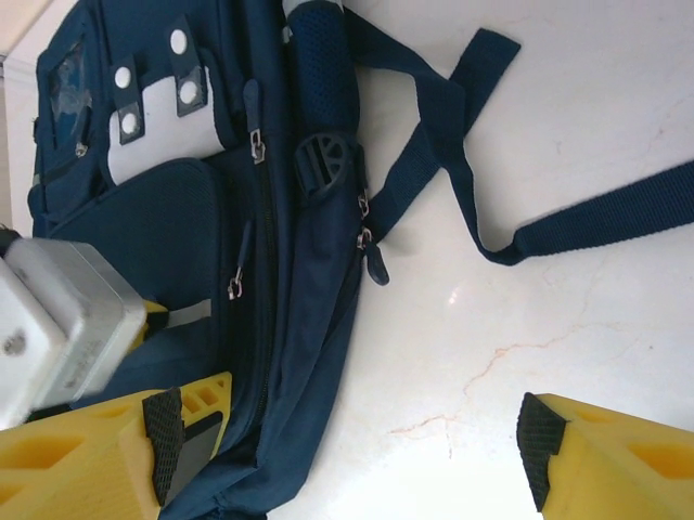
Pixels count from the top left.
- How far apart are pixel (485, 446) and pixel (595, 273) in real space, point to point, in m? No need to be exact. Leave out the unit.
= 0.10
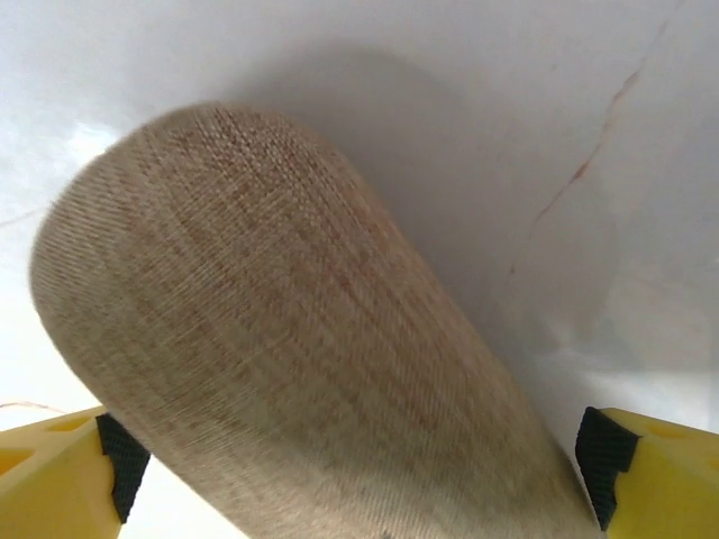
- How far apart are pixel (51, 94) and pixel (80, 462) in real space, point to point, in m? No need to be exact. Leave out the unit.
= 0.07
